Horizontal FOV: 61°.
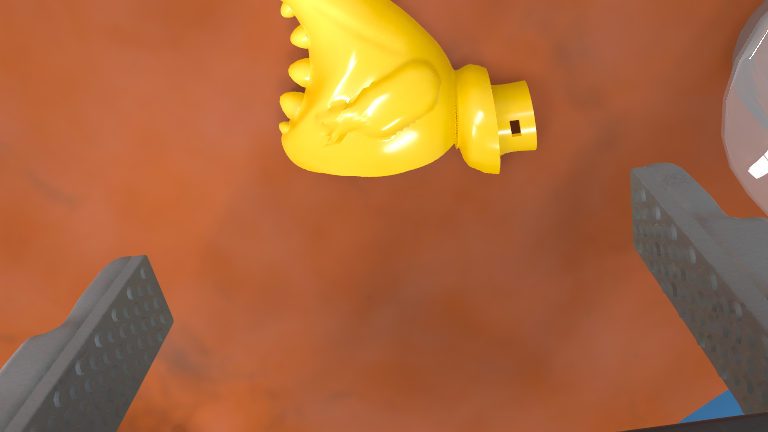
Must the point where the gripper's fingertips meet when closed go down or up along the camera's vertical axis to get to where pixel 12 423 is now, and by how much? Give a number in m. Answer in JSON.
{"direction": "down", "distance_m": 0.026}

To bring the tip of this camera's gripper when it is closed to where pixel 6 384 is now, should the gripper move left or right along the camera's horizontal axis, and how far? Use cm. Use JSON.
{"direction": "left", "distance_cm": 6.7}

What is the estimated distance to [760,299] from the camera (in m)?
0.095

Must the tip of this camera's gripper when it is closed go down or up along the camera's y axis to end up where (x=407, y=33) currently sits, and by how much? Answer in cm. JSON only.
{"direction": "up", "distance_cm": 6.1}

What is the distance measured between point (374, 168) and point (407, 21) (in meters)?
0.045

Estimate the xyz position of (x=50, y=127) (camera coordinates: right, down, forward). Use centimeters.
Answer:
(-11.1, -3.0, 21.9)

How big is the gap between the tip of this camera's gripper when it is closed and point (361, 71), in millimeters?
60

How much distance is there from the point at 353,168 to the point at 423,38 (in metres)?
0.044

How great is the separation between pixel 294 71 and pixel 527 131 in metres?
0.074

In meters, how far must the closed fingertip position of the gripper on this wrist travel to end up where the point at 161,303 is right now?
0.055

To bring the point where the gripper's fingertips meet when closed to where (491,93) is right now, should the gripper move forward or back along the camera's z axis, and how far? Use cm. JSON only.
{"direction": "forward", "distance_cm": 4.6}

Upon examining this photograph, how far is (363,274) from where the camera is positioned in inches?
9.51

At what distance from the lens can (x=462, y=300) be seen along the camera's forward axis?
24.6cm

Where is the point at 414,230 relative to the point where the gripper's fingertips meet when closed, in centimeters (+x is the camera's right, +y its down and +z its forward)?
(1.0, -0.3, 8.0)

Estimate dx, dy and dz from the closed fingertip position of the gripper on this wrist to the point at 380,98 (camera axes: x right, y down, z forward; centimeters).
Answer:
(-0.2, -4.1, 3.3)

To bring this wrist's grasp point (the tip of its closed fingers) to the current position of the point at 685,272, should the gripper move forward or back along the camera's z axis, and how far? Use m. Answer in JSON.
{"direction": "back", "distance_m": 0.037}

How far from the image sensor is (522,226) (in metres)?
0.231

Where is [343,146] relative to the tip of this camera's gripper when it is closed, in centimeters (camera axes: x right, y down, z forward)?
(-1.3, -2.9, 4.3)

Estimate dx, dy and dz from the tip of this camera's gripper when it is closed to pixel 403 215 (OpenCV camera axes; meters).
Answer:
(0.006, -0.008, 0.078)

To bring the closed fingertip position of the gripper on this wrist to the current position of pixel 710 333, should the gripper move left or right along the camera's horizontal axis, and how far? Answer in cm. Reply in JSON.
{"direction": "right", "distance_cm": 5.4}
